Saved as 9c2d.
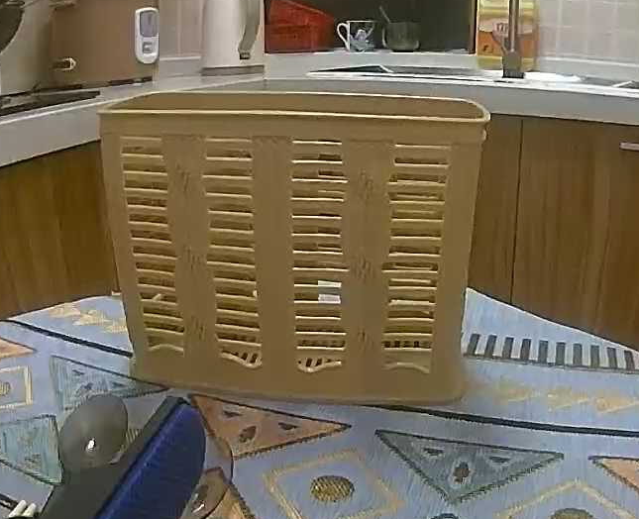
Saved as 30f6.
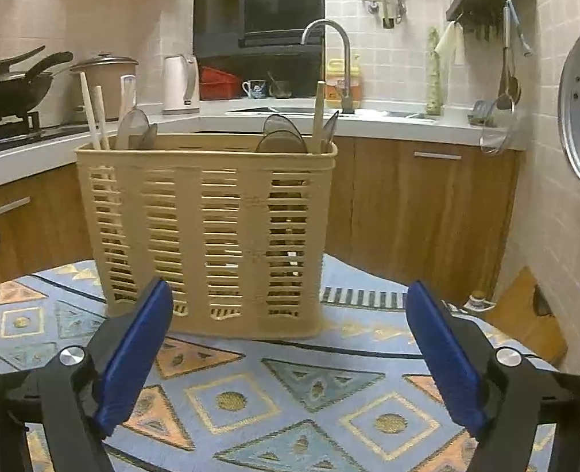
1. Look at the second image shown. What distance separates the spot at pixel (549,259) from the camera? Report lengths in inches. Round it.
26 inches.
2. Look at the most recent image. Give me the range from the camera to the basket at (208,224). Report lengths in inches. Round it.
9 inches.
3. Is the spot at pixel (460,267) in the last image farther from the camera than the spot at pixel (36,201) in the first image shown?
Yes.
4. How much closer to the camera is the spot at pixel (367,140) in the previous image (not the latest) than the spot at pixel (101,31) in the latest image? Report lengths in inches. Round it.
37 inches.
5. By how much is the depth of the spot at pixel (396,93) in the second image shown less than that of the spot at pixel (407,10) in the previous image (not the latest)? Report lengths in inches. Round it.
9 inches.
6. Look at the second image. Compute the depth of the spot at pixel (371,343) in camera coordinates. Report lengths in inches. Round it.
11 inches.
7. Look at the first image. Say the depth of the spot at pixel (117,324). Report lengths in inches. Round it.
15 inches.
